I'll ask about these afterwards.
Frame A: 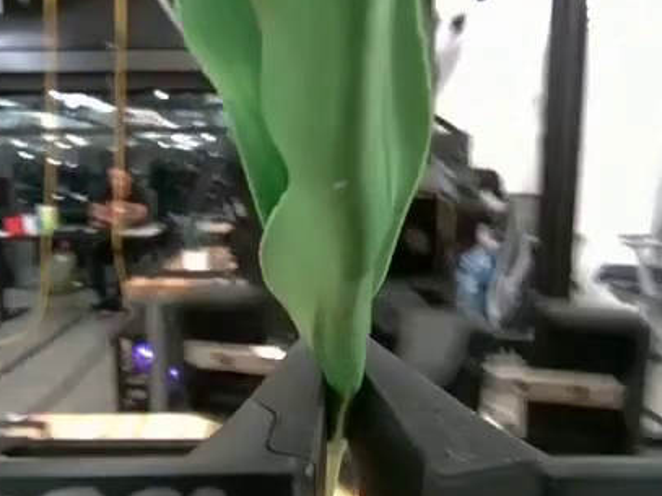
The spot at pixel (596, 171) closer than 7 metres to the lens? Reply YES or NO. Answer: YES
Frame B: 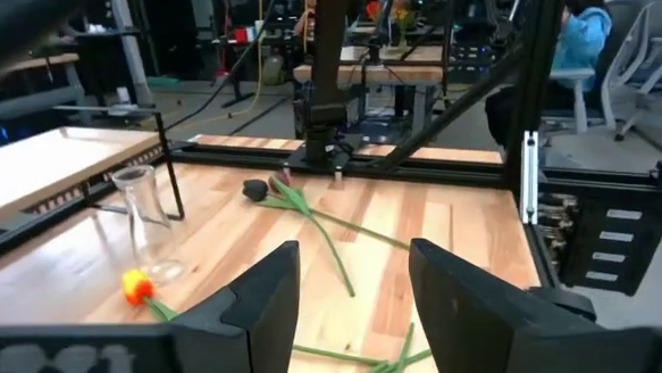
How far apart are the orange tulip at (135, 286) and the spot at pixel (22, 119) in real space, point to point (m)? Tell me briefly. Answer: Around 3.25 metres.
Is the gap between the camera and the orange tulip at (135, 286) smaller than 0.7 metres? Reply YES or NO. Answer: YES
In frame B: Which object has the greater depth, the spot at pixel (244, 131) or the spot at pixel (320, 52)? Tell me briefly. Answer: That would be the spot at pixel (244, 131).
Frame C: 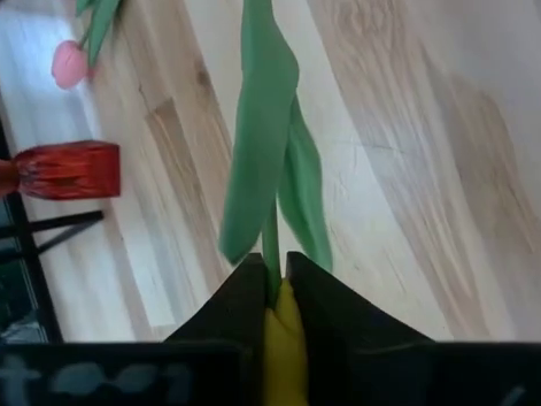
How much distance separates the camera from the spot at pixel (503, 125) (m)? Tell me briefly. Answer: Depth: 0.17 metres.
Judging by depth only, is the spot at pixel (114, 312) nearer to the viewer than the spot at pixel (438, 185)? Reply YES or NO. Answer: NO
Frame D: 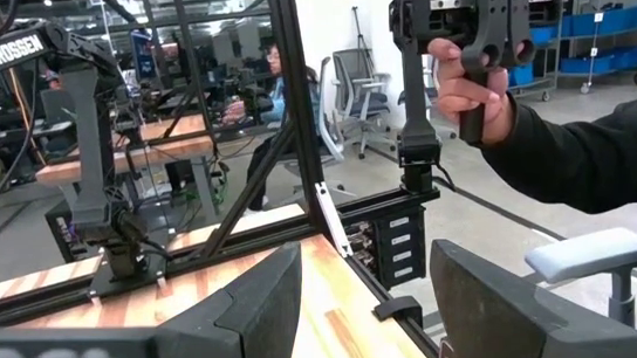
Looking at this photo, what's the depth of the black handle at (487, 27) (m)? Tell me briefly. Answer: The depth is 0.31 metres.
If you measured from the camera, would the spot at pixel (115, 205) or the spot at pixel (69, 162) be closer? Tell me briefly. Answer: The spot at pixel (115, 205) is closest.
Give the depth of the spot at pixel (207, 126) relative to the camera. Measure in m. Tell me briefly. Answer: The spot at pixel (207, 126) sits about 2.04 metres away.
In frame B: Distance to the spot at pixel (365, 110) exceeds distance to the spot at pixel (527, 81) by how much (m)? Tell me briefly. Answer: By about 2.52 metres.
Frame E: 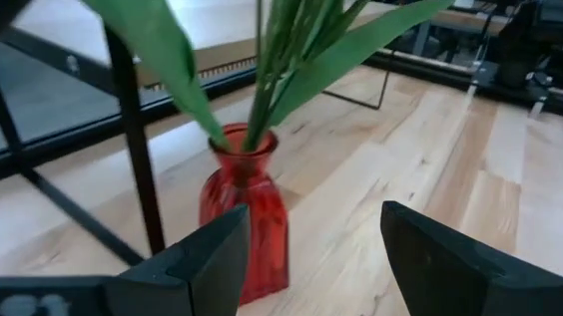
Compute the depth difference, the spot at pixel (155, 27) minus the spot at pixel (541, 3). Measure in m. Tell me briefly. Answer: I'd say -0.39 metres.
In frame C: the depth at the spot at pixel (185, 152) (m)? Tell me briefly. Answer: I'd estimate 0.30 metres.
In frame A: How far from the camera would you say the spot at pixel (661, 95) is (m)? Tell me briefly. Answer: 3.97 metres from the camera.
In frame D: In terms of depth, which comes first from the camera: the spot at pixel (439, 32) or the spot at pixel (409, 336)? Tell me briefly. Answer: The spot at pixel (439, 32) is the nearer one.
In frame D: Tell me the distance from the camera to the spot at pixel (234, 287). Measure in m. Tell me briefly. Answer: Its depth is about 0.08 metres.
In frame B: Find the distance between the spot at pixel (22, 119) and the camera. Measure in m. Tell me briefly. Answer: It's roughly 2.76 metres from the lens.
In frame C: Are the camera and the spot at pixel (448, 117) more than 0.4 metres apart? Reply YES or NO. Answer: NO
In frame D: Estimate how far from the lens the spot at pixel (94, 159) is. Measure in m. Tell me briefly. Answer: Somewhere near 0.62 metres.
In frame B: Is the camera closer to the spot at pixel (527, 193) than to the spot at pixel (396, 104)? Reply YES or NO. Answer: YES
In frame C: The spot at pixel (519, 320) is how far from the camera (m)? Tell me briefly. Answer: Around 0.18 metres.
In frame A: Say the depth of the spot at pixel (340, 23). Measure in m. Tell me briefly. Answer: 0.07 metres.
